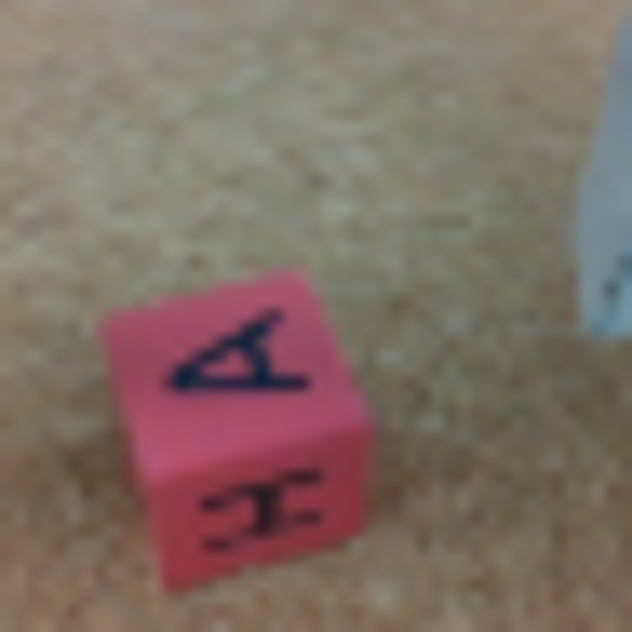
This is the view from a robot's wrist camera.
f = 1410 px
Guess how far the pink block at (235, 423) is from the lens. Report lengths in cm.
approximately 20.3 centimeters
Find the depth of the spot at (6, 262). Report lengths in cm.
approximately 27.0 centimeters
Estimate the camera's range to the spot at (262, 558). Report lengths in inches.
approximately 8.8 inches
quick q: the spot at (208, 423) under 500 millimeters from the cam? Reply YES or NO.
YES
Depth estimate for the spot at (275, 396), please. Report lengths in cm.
approximately 20.5 centimeters
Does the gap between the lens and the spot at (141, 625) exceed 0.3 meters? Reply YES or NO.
NO
